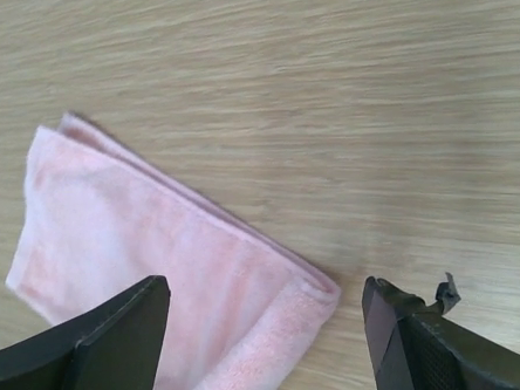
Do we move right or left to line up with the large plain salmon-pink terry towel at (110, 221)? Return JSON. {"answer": "left"}
